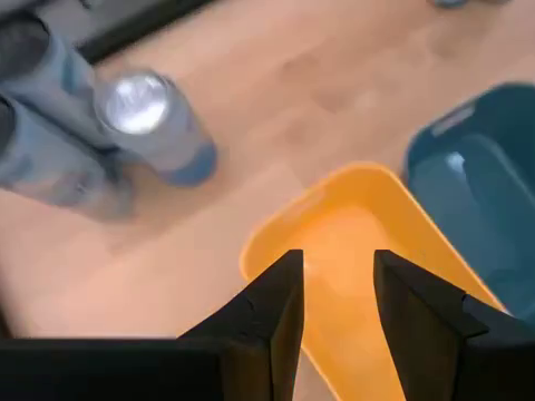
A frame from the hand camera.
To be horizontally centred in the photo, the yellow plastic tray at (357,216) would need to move left.
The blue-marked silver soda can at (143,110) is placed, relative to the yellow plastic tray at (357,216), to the left in this shot.
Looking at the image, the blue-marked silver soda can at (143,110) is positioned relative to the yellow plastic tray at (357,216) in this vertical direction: up.
